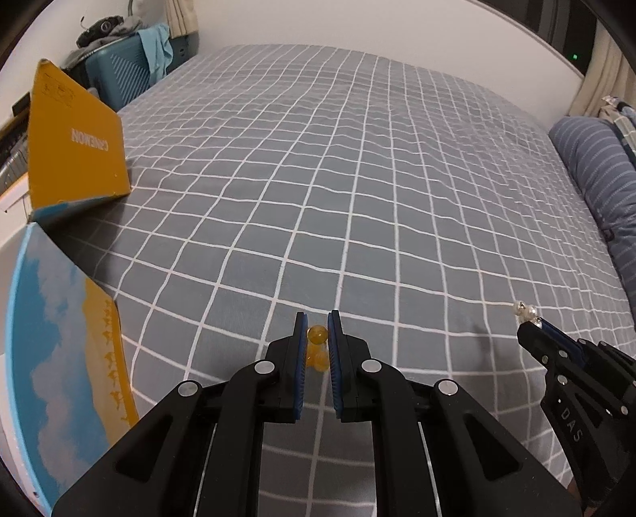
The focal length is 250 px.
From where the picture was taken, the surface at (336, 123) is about 40 cm away.
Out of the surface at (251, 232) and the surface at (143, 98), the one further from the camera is the surface at (143, 98).
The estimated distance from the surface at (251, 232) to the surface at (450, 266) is 20 cm.
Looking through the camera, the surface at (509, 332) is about 18 cm away.
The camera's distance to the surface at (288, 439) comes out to 13 cm.
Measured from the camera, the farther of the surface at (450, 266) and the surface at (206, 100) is the surface at (206, 100).
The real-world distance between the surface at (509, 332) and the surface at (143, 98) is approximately 97 cm.
